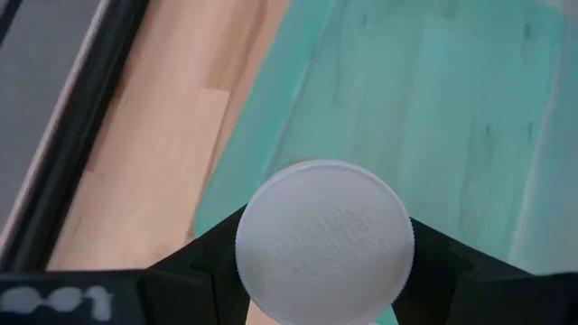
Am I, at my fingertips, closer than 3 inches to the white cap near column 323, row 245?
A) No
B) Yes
B) Yes
